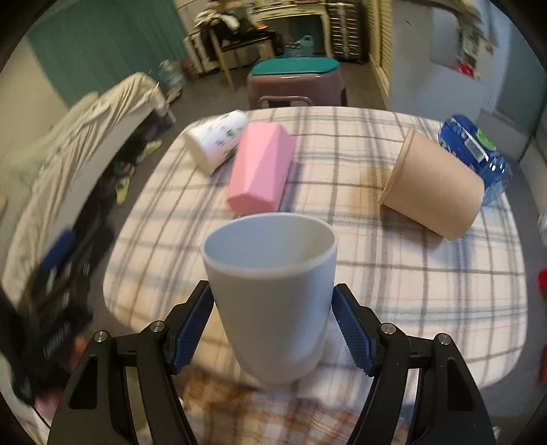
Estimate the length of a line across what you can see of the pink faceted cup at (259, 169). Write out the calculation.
Real span ~ 5.8 cm
Opposite edges: (233, 162), (287, 177)
Span in the image = sqrt((287 - 233)**2 + (177 - 162)**2) = 56 px
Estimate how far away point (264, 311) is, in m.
0.081
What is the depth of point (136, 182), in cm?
120.4
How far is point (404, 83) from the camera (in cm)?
73.5
